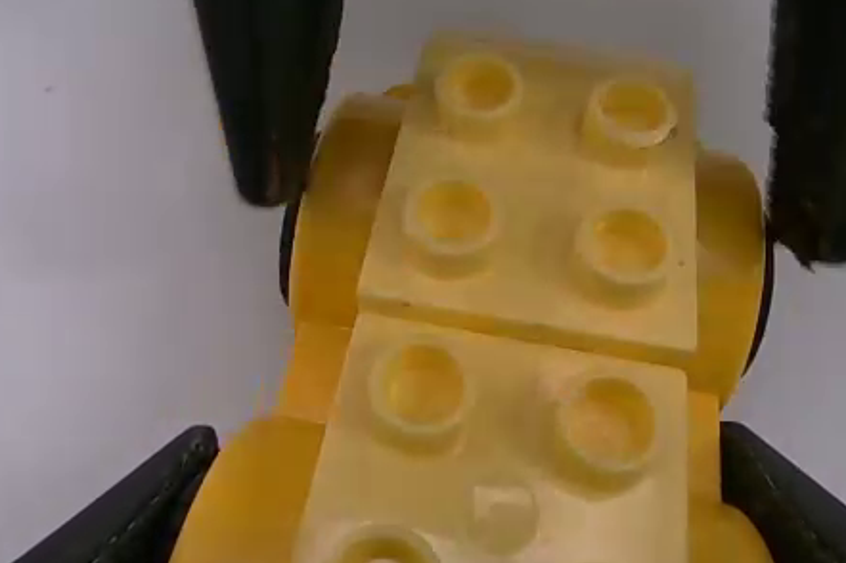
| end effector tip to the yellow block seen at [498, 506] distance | 0.036 meters |
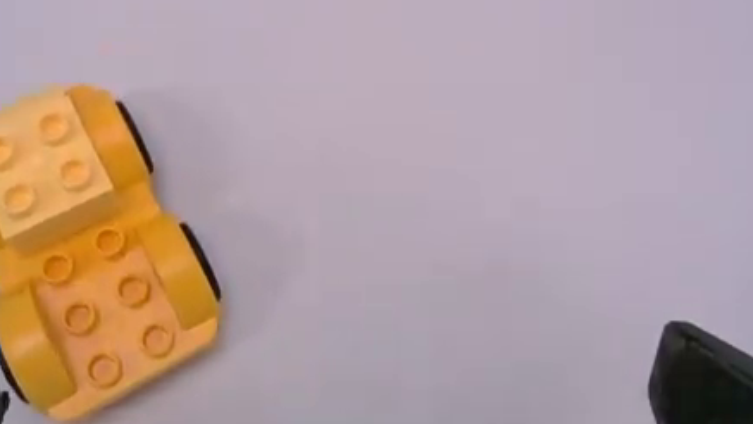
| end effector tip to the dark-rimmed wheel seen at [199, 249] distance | 0.109 meters |
